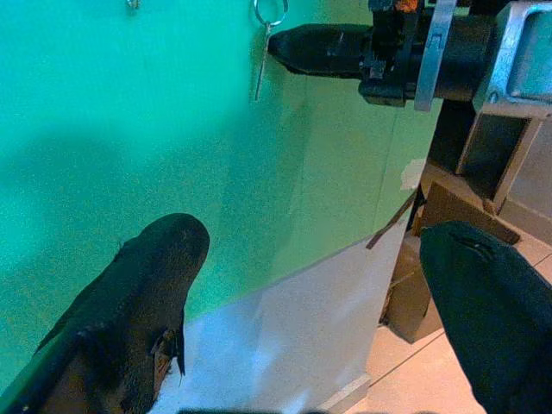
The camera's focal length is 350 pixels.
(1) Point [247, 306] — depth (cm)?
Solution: 40.5 centimeters
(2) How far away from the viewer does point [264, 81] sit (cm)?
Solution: 26.1 centimeters
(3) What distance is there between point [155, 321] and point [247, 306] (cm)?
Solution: 34.8 centimeters
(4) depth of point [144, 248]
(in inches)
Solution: 3.0 inches
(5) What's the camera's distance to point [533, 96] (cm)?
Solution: 17.8 centimeters
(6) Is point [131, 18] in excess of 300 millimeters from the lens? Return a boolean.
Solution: False
